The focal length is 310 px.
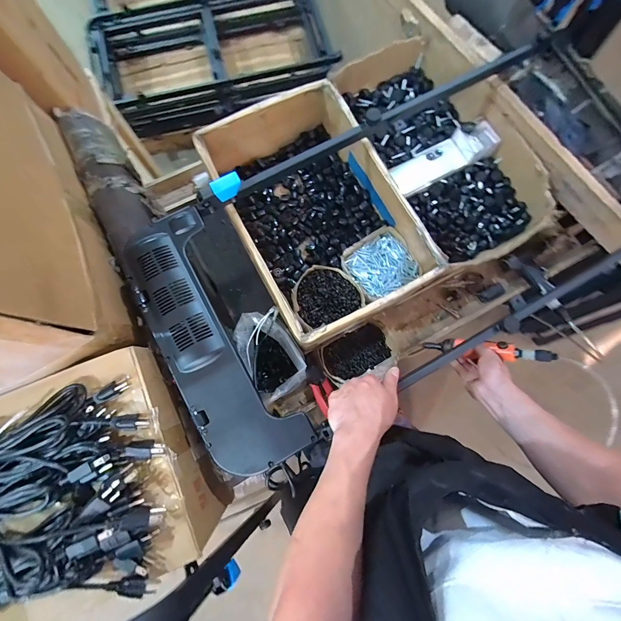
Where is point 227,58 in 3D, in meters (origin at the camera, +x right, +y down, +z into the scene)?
(-0.448, -1.356, 1.686)

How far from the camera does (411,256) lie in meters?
0.739

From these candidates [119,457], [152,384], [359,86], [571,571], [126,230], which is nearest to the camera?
[571,571]

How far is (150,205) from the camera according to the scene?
0.650 metres

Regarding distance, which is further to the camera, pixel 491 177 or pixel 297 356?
pixel 491 177

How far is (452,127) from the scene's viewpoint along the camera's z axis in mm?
835

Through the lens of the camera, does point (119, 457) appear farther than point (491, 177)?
No

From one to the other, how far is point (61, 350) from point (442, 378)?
1.229 meters

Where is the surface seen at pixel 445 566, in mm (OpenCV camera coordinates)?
(113, 215, 263)

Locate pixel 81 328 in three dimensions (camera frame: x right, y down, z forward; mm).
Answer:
(-338, 26, 463)

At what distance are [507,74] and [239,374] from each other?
3.437ft

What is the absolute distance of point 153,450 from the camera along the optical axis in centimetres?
47.5

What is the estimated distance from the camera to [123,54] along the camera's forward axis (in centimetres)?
156.3

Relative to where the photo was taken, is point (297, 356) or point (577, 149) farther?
point (577, 149)

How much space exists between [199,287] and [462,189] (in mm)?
708

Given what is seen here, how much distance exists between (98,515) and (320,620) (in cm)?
31.7

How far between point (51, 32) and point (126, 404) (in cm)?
94.9

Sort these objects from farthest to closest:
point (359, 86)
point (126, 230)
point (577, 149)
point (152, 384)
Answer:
1. point (359, 86)
2. point (577, 149)
3. point (126, 230)
4. point (152, 384)

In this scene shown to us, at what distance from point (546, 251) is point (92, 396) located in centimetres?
110.6

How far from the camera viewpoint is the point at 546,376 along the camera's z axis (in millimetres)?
620

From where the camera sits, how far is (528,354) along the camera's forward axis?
2.043 ft

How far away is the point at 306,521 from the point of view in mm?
372

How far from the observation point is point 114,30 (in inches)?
58.66
